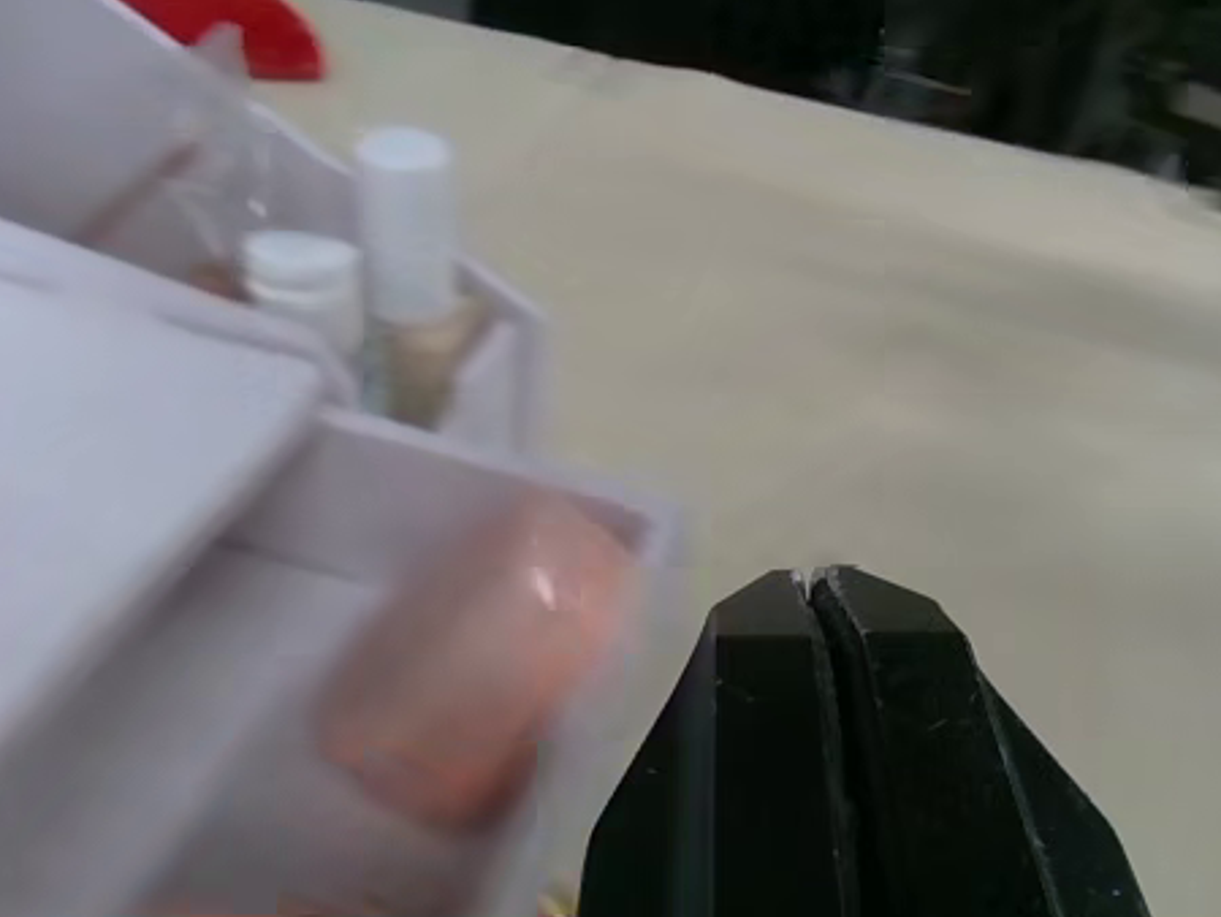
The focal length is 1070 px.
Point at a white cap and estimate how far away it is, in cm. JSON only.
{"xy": [405, 169], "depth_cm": 25.6}
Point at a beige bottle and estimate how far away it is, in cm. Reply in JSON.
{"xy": [430, 321], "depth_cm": 27.6}
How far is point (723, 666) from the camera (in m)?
0.073
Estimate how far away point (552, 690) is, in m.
0.158
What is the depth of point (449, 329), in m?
0.282
